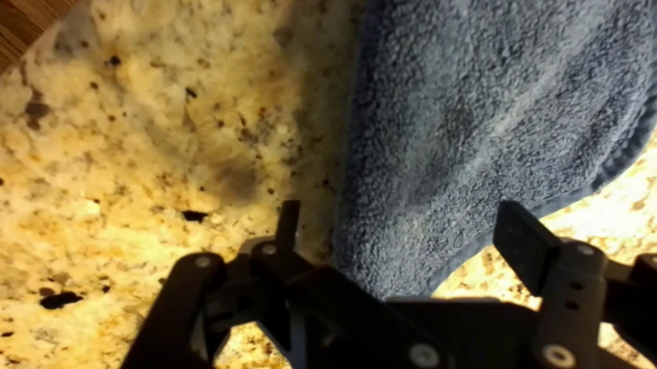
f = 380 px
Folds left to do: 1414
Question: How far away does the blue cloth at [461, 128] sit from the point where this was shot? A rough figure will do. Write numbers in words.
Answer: sixteen centimetres

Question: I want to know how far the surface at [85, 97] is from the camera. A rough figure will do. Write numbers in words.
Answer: thirteen centimetres

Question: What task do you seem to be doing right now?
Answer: I seem to be handling a cloth on a countertop, perhaps to fold it or wipe with it.

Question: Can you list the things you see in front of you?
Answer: I see a grayish-blue cloth, a speckled stone-like surface, a bit of brown wood-like surface in the corner, and my black gripper.

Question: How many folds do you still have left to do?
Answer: I have 1414 folds left to do.

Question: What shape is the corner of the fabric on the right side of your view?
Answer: It is rounded, with a curved hem.

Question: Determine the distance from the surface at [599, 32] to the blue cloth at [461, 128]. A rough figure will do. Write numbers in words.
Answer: seven centimetres

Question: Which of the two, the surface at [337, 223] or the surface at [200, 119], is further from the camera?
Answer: the surface at [337, 223]

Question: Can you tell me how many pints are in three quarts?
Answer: Six pints

